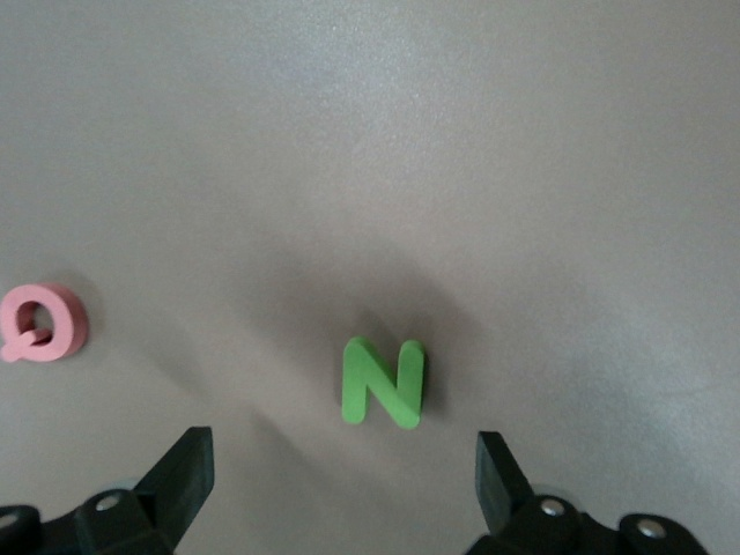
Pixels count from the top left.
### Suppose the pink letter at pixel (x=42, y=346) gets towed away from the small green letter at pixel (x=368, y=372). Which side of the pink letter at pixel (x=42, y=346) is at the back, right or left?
Right.

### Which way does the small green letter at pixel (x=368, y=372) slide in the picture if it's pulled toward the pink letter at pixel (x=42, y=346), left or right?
Left.

